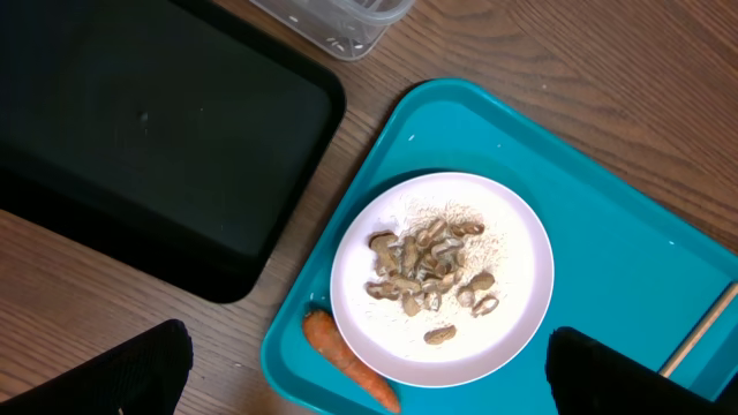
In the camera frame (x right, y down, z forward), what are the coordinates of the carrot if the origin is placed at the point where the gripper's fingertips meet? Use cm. -3.5, 6.9, 20.0
